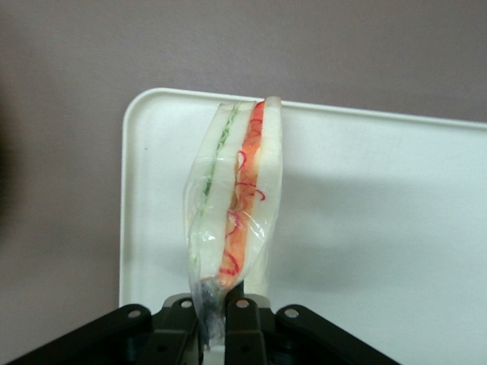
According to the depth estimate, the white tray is 26.4 centimetres from the camera.
